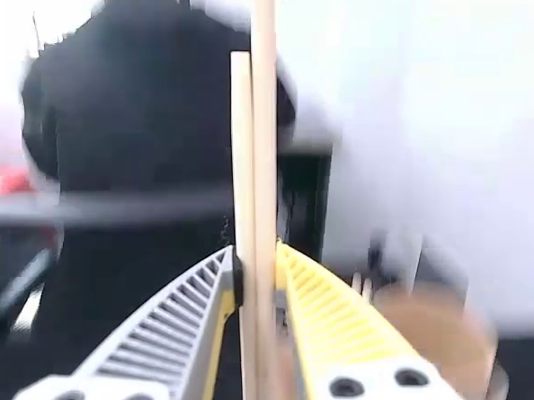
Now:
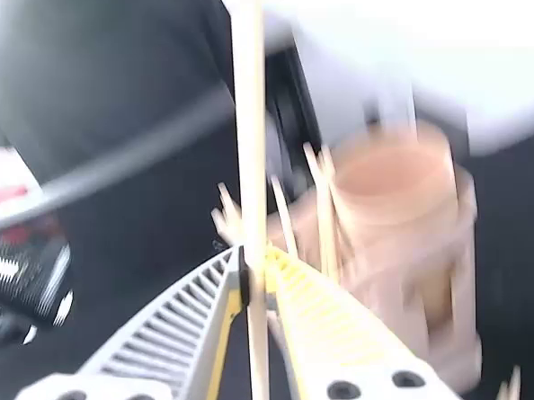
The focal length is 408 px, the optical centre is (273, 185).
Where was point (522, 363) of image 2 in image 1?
out of view
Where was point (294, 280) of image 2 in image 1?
on the gripper
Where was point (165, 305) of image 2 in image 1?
on the gripper
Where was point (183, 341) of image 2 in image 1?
on the gripper
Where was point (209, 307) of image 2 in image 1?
on the gripper
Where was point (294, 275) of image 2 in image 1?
on the gripper
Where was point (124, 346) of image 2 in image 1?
on the gripper
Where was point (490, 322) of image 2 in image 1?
out of view
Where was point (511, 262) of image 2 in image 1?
out of view
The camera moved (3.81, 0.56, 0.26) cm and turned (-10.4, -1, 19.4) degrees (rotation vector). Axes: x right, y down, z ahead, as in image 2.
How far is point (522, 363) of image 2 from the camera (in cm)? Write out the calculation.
Match in image 1: out of view, so can't triangulate
Depth by eye ≈ 33.9 cm
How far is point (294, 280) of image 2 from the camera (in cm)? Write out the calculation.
Match in image 1: it moves with the camera, so can't triangulate
Depth by eye ≈ 11.0 cm
